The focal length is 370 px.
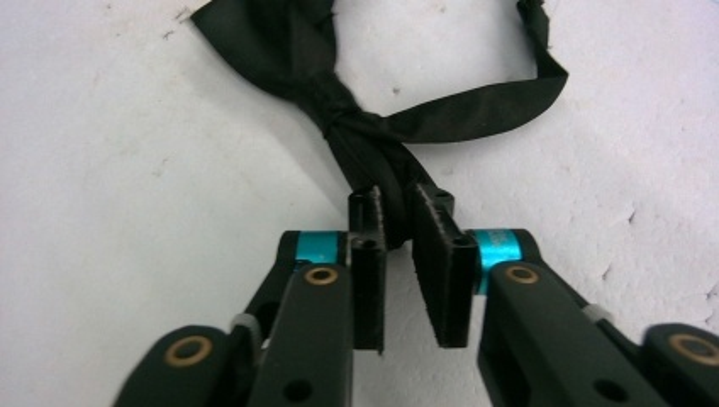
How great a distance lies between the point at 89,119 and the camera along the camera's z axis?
124 millimetres

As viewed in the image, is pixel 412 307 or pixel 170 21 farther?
pixel 170 21

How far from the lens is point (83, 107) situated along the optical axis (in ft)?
0.41

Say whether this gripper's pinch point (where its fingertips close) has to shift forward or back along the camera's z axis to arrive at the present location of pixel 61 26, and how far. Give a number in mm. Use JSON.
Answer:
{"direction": "forward", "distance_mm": 21}

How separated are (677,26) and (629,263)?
8.1cm

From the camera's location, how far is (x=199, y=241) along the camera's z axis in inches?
4.45

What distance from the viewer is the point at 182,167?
119 millimetres

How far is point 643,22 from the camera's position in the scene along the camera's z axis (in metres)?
0.12

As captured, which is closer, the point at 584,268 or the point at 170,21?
the point at 584,268

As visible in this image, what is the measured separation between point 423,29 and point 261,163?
70 millimetres

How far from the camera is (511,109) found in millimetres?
92

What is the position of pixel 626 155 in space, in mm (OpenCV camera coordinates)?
(82, -15, 111)

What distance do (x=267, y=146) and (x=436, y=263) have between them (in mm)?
69

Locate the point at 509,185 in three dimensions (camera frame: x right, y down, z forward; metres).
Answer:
(0.046, -0.006, 0.112)

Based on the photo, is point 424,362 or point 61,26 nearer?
point 424,362

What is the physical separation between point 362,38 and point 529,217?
80 millimetres

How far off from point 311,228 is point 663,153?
0.11m

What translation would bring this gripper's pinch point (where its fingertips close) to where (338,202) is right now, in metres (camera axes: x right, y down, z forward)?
(-0.014, -0.009, -0.013)

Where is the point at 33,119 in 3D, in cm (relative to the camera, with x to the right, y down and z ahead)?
(-11.2, -2.9, 12.6)

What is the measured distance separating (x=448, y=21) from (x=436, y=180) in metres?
0.06

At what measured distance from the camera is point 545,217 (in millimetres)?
109

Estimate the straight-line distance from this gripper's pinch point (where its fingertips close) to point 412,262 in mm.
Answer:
19

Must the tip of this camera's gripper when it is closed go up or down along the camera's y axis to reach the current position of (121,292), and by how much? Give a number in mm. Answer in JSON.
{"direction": "down", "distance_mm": 18}

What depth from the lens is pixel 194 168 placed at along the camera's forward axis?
118 millimetres

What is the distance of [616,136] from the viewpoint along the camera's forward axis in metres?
0.11
